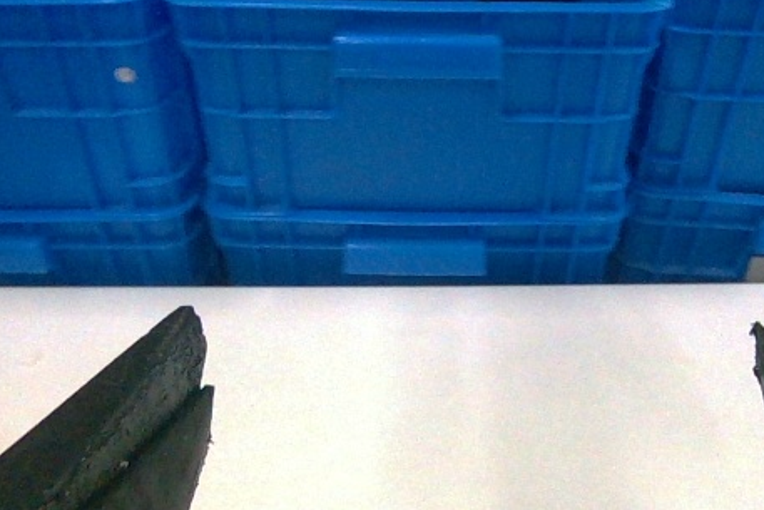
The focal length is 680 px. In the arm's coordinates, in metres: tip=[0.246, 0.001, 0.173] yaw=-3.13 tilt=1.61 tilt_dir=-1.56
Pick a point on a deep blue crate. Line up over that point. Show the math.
Deep blue crate: pixel (445, 101)
Where the gripper would land: below the image
Gap right in the image ≈ 0.003 m
Gap up in the image ≈ 0.335 m
Image right, in the arm's axes = (cos(yaw), sin(yaw)) = (cos(-3.13), sin(-3.13)) = (-1.000, -0.012)
Image up, in the arm's axes = (-sin(yaw), cos(yaw)) = (0.012, -1.000)
Move = gap right × image right + gap up × image up = 0.003 × (-1.000, -0.012) + 0.335 × (0.012, -1.000) = (0.001, -0.335) m
New position = tip + move = (0.246, 0.001) + (0.001, -0.335) = (0.247, -0.334) m
Distance to move = √(0.001² + (-0.335)²) = 0.335 m
Lined up to begin with (within 0.02 m)? 0.335 ≥ 0.02, so no
